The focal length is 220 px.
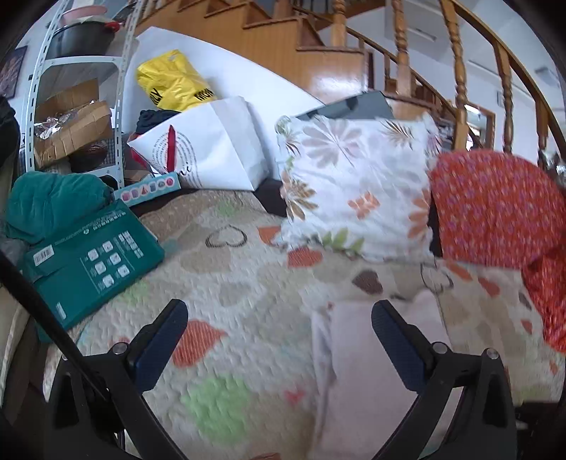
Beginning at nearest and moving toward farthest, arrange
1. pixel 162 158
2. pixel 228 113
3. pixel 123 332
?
1. pixel 123 332
2. pixel 162 158
3. pixel 228 113

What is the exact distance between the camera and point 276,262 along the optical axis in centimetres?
48.5

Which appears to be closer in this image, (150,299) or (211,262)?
(150,299)

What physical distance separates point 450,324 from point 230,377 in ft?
1.339

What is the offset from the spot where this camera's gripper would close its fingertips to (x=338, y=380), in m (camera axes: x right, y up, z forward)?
(0.068, -0.131, 0.076)

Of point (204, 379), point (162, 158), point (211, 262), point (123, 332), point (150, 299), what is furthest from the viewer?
point (162, 158)

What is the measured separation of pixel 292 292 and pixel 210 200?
0.422 m

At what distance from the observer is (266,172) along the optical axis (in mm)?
763

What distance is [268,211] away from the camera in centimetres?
74.3

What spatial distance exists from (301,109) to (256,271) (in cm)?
58.8

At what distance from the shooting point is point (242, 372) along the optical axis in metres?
0.250

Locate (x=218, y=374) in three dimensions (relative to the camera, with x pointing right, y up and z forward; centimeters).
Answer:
(-8.2, -18.2, 23.7)

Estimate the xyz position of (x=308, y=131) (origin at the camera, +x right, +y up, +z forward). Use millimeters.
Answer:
(82, 305, 570)

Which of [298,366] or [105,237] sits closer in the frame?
[298,366]

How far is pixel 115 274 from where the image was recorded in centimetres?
32.6

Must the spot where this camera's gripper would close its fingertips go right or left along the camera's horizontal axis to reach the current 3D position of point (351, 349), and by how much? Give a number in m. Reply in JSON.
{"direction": "right", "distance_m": 0.095}

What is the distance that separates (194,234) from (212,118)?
0.360m

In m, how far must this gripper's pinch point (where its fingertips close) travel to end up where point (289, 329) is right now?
0.231

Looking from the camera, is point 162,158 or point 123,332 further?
point 162,158

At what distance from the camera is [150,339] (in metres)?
0.067

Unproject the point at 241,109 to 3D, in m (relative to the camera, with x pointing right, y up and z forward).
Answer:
(-0.135, 0.447, 0.661)

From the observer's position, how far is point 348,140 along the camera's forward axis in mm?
515

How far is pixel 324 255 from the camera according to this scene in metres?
0.517

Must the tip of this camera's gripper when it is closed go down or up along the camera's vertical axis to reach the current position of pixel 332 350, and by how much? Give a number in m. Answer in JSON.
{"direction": "down", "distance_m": 0.117}

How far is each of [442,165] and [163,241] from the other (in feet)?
2.552

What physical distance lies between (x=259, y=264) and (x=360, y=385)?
1.073 feet

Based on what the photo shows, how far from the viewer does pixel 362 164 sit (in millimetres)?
502
